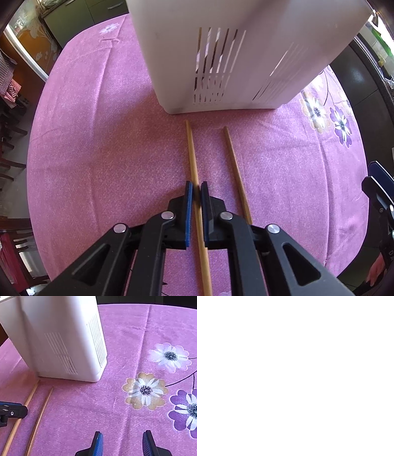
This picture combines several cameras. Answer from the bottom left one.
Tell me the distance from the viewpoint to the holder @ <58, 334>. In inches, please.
Approx. 7.4 inches.
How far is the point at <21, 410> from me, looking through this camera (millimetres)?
Approx. 225 millimetres.
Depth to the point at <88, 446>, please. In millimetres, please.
Approx. 185 millimetres.
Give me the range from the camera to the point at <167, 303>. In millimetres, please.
Approx. 1330 millimetres.
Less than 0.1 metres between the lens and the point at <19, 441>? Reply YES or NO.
NO.
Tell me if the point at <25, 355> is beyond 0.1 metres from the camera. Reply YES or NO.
YES.
